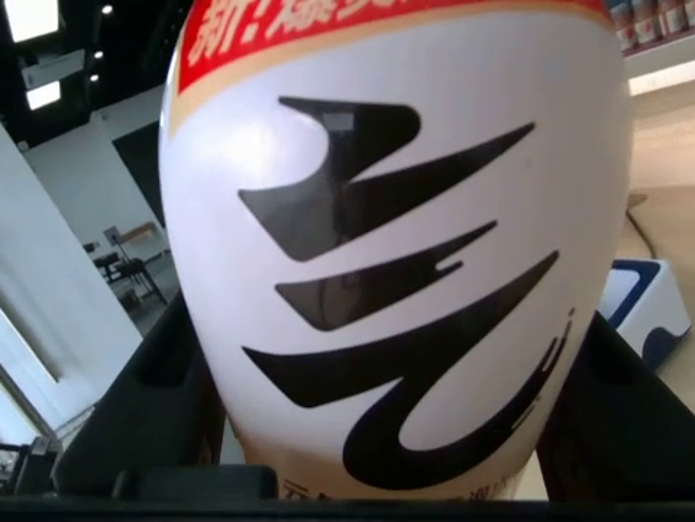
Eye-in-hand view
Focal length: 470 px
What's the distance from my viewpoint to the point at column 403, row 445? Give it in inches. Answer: 2.8
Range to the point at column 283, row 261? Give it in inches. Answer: 2.4
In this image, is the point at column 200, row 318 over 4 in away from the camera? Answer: No
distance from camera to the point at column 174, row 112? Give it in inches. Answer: 2.5
